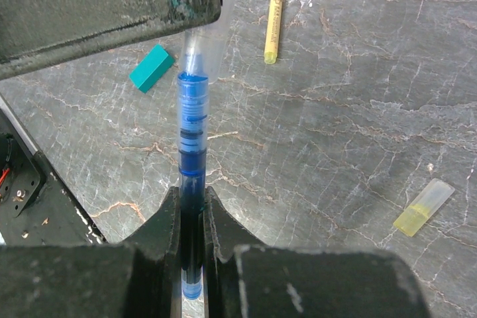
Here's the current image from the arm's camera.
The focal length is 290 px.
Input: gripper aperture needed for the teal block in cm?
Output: 2.7cm.
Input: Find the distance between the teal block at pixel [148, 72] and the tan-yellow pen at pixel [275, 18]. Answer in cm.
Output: 13.7cm.
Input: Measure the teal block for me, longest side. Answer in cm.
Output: 4.9cm.
